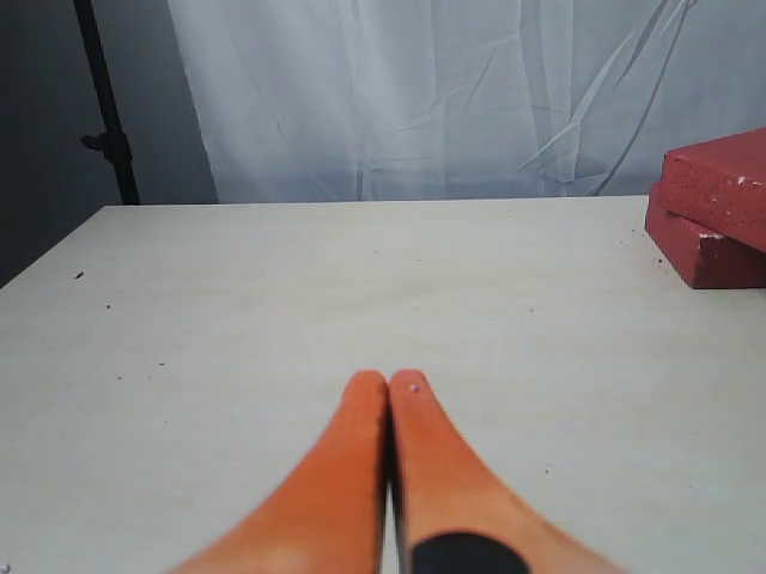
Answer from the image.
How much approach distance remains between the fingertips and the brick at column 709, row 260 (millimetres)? 347 millimetres
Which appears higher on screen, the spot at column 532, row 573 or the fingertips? The fingertips
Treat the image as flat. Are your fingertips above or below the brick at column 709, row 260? Below
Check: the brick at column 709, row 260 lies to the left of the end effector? No
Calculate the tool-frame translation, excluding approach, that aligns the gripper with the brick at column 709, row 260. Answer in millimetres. Right: 262 millimetres and down: 96 millimetres
